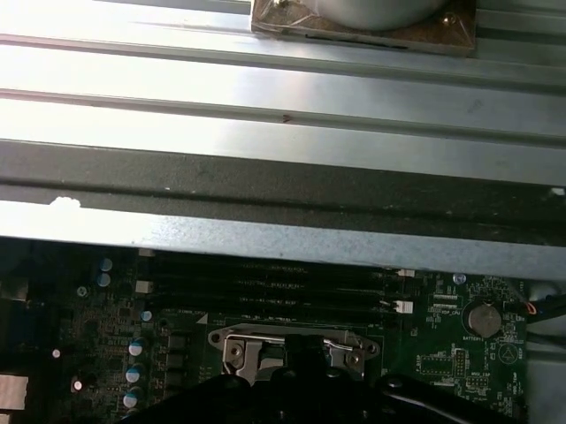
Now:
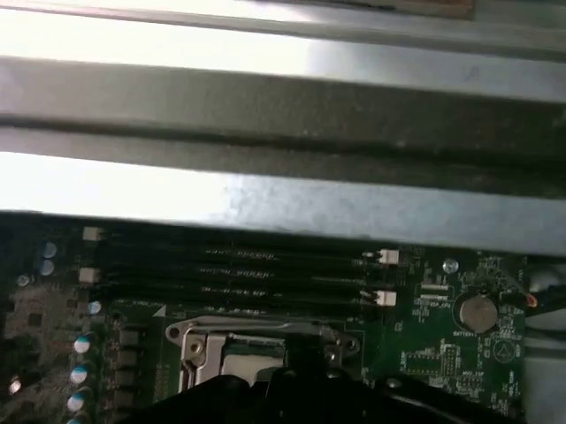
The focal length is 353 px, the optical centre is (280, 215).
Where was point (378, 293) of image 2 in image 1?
[398, 303]
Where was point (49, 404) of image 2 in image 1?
[104, 402]
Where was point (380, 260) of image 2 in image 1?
[399, 272]
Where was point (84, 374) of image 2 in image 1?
[136, 374]
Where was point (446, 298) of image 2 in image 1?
[455, 306]
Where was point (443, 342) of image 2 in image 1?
[454, 346]
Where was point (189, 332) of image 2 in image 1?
[229, 337]
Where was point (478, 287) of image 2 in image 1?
[483, 297]
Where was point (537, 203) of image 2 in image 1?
[533, 247]
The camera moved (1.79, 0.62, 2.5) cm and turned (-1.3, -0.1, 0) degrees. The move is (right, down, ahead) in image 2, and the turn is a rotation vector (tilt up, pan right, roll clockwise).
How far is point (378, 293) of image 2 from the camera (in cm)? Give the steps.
Match in image 1: (398, 303)
Lens distortion: small
Corrected for the turn = (398, 303) rotated by (1.3, 0.1, 0) degrees = (398, 295)
Parallax in x = 398 - 378 = 20 px
Pixels from centre = 398 - 280 = 118 px
Depth = (focal length * move right - pixels from centre * move ahead) / parallax = (353 * 1.79 - 118 * 2.5) / 20 = (631.87 - 295) / 20 = 336.87 / 20 = 16.8 cm
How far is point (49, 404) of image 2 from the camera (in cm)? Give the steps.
Match in image 1: (104, 402)
Lens distortion: small
Corrected for the turn = (104, 402) rotated by (1.3, 0.1, 0) degrees = (107, 392)
Parallax in x = 107 - 49 = 58 px
Pixels from centre = 107 - 280 = -173 px
Depth = (focal length * move right - pixels from centre * move ahead) / parallax = (353 * 1.79 - (-173) * 2.5) / 58 = (631.87 - (-432.5)) / 58 = 1064.37 / 58 = 18.4 cm
